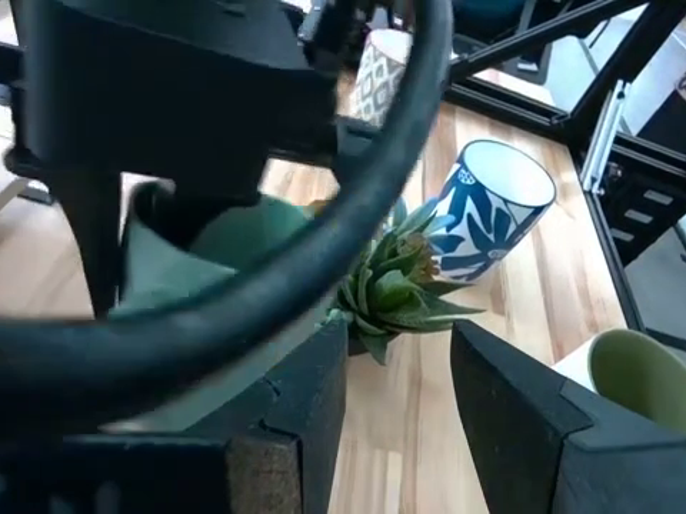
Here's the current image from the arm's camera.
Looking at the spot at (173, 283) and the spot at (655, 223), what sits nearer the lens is the spot at (173, 283).
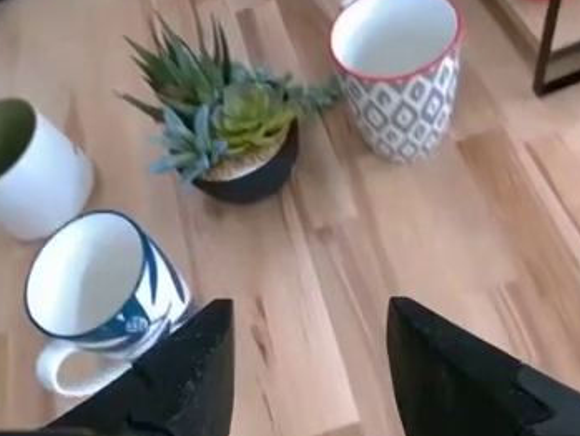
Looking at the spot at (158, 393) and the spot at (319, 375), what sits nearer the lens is the spot at (158, 393).
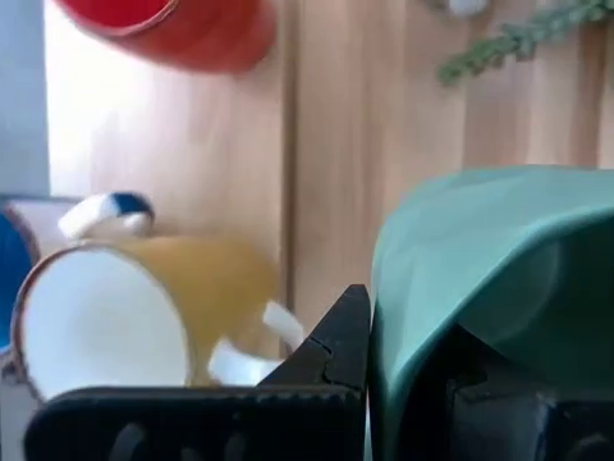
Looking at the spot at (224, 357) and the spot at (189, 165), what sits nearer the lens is the spot at (224, 357).
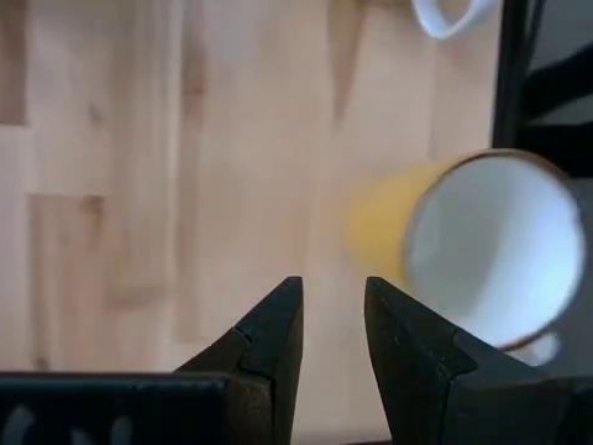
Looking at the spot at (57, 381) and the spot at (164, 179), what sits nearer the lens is the spot at (57, 381).
